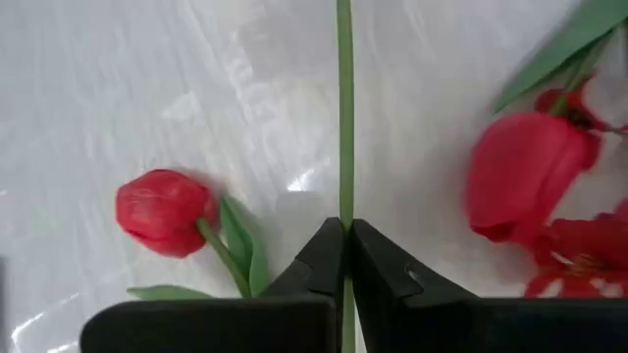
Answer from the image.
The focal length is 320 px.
* **closer: the surface at (99, 83) or the surface at (370, 154):** The surface at (370, 154)
* **the surface at (250, 324) depth:** 3.6 cm
* **the surface at (482, 182) camera distance:** 10.6 cm
* **Distance (the surface at (224, 138), the surface at (482, 182)):** 11.2 cm
* **viewer distance to the surface at (224, 138):** 15.2 cm
* **Distance (the surface at (184, 125), the surface at (370, 154)):** 9.1 cm
* **distance from the surface at (15, 279) to the surface at (99, 83):** 12.1 cm
